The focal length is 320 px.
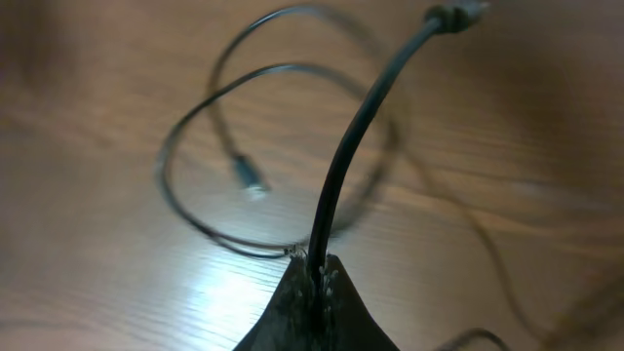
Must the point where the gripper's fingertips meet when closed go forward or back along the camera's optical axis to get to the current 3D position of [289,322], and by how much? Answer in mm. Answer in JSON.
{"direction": "back", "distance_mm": 32}

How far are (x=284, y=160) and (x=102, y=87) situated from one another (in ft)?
0.606

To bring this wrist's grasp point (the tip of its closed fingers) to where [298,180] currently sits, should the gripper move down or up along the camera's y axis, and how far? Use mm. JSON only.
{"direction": "up", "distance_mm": 29}

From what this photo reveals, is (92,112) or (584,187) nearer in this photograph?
(584,187)

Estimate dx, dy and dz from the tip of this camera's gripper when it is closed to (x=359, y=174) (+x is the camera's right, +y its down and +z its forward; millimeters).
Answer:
(45, -35, 188)

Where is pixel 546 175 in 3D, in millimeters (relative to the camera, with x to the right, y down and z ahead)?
(206, 2, 273)

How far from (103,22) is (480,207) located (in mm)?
382

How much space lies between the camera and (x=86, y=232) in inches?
11.85

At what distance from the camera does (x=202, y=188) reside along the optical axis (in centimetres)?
29.2

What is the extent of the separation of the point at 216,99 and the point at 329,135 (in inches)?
4.22

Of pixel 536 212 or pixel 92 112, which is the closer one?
pixel 536 212

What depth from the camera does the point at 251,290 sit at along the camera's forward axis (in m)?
0.293

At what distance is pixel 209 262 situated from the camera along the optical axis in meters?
0.295

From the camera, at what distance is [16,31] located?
0.976 ft

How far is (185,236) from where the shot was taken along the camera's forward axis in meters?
0.295

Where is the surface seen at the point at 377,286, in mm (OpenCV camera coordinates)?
(62, 101, 286)

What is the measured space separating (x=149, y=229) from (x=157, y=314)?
0.082 metres

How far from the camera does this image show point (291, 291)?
0.251 feet

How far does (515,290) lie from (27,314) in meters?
0.462

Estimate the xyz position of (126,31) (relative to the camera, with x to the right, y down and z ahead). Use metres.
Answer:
(-0.170, -0.132, 0.291)

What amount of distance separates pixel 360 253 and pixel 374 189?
5.9 cm

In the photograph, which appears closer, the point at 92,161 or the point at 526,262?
the point at 526,262

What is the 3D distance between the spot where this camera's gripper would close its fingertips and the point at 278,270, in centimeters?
20.5

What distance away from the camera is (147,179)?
29.5 centimetres

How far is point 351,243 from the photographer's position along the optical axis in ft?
0.937
